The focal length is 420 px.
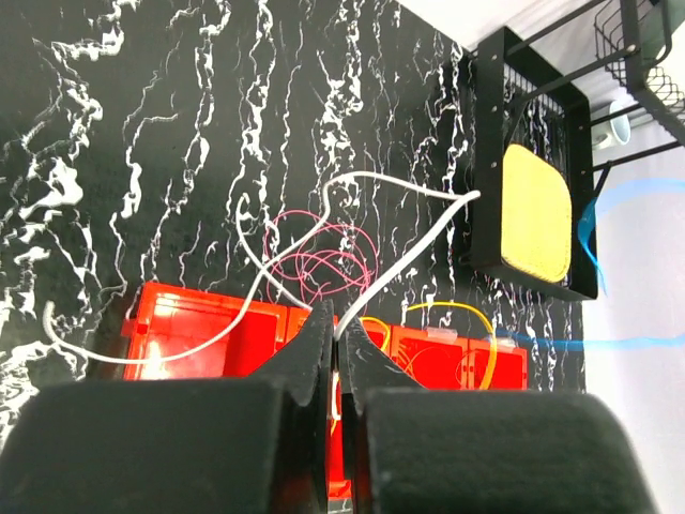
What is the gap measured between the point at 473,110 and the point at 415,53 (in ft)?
0.466

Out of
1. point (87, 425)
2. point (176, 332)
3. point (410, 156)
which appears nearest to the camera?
point (87, 425)

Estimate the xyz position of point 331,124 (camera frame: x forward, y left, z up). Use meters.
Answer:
(0.527, 0.016, 0.172)

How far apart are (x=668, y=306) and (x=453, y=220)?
18.18 inches

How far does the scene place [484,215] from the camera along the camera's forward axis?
1.980ft

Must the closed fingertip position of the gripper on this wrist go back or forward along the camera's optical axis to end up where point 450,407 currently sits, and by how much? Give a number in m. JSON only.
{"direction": "back", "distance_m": 0.109}

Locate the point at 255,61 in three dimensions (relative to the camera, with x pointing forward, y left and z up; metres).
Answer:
(0.476, 0.102, 0.229)

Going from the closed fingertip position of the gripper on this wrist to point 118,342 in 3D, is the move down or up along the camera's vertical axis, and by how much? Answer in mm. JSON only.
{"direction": "down", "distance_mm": 51}

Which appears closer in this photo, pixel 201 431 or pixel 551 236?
pixel 201 431

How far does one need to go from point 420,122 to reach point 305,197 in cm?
24.6

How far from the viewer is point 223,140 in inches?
17.39

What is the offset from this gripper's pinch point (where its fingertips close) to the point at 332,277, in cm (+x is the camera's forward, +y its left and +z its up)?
(34.7, 1.2, -0.1)

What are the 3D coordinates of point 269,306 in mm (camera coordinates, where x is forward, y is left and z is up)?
(361, 65, -40)

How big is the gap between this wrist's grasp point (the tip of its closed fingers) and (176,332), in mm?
288

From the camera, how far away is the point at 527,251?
0.641 meters

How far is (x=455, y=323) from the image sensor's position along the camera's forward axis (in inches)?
23.82

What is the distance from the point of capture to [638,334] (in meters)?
0.777

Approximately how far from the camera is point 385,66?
23.52 inches

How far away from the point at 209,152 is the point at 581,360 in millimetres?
759

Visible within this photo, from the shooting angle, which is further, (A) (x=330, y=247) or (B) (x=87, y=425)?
(A) (x=330, y=247)

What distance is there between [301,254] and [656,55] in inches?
19.24

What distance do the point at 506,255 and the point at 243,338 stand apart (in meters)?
0.390

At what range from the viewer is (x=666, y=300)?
0.753m

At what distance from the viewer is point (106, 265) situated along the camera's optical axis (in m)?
0.364

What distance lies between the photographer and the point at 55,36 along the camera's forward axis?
1.197 feet

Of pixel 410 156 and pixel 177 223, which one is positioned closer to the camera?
pixel 177 223

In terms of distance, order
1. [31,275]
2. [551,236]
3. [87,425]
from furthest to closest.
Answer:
1. [551,236]
2. [31,275]
3. [87,425]
